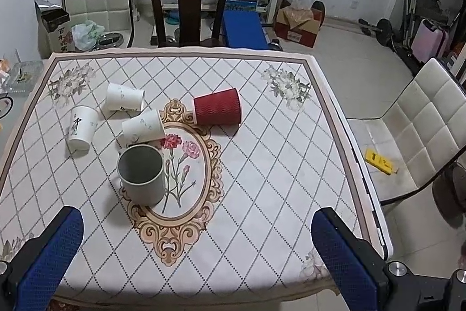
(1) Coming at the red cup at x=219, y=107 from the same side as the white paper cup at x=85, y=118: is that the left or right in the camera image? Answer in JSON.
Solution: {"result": "left"}
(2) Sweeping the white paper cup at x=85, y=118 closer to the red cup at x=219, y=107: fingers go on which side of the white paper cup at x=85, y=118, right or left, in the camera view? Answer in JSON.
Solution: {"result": "left"}
